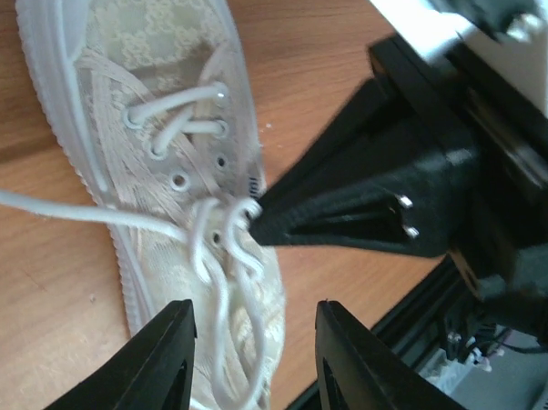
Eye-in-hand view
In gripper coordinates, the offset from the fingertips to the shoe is 5.4 centimetres to the left, 5.9 centimetres up and 9.6 centimetres forward.
